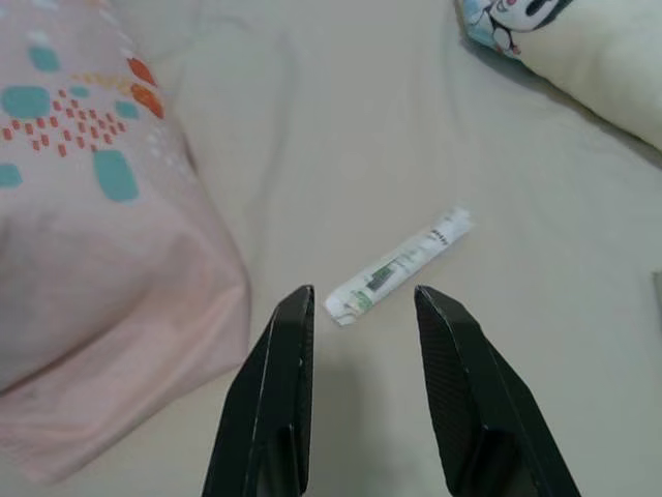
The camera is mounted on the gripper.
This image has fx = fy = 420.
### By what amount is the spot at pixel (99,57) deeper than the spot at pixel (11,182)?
approx. 8.6 cm

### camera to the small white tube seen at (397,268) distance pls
approx. 33.6 cm

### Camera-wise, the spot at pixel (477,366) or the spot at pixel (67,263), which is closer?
the spot at pixel (477,366)

